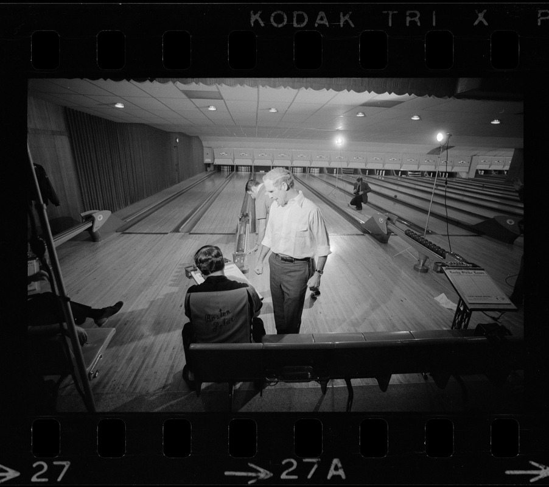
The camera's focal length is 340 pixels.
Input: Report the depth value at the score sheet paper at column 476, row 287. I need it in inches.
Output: 101.8
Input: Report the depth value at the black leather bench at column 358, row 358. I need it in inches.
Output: 84.8
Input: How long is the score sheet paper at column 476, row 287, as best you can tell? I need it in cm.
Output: 56.6
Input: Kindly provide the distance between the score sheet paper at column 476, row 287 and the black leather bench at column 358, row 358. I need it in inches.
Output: 46.3
